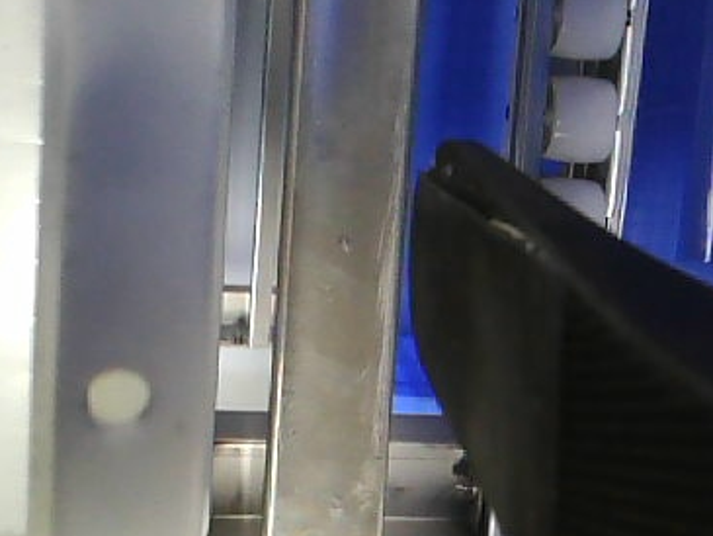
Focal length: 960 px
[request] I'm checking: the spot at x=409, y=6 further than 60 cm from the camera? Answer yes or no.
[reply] No.
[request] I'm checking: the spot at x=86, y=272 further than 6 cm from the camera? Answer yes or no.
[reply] Yes.
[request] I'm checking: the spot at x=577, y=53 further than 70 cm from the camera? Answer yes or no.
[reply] No.
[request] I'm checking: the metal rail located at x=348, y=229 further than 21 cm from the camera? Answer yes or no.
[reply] Yes.
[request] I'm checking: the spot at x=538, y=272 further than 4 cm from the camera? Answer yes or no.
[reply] Yes.
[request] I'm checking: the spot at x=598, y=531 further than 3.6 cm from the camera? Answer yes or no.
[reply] Yes.
